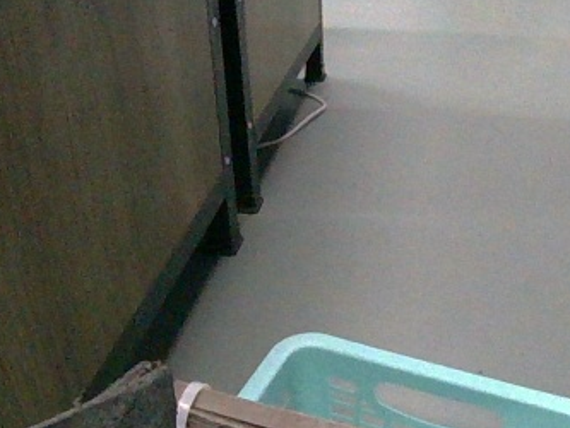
more distant of pixel (120, 2) / the wooden cabinet near (17, 107)	pixel (120, 2)
pixel (396, 418) depth	53.5 centimetres
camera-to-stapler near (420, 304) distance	stapler not visible
